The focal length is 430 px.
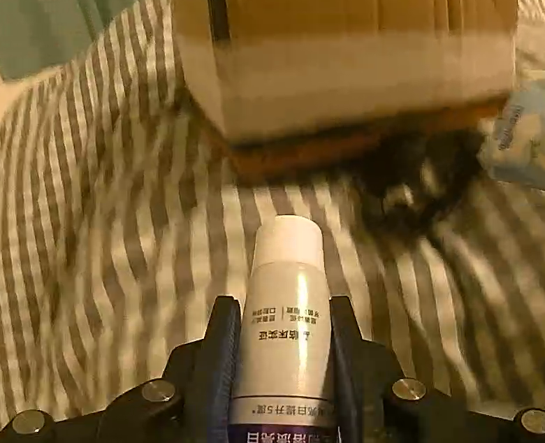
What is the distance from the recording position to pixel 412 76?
22.9 centimetres

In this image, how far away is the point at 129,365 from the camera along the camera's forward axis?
19.5 centimetres

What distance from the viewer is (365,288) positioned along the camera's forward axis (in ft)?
0.696

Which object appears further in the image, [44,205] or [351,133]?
[44,205]

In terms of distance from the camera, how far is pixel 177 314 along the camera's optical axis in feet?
0.676

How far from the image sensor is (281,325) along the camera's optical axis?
10.0cm

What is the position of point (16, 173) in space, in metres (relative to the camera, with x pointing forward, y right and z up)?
(0.391, -0.268, 0.047)

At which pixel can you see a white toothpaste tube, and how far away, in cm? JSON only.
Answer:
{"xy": [283, 351], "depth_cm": 9.5}

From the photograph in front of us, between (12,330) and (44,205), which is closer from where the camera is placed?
(12,330)

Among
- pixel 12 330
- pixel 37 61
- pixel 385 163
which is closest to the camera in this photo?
pixel 385 163

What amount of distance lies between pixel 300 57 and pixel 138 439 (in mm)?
187

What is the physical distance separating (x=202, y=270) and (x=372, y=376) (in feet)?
0.489

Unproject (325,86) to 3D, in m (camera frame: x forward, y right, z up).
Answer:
(0.217, 0.028, 0.071)

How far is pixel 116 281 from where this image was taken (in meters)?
0.239

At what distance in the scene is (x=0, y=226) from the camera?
0.358 meters

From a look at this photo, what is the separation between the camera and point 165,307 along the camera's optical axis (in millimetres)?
211

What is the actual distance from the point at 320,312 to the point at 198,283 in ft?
0.398

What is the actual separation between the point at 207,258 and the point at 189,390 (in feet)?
0.481

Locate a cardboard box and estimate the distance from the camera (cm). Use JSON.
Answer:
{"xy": [345, 37], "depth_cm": 20.5}
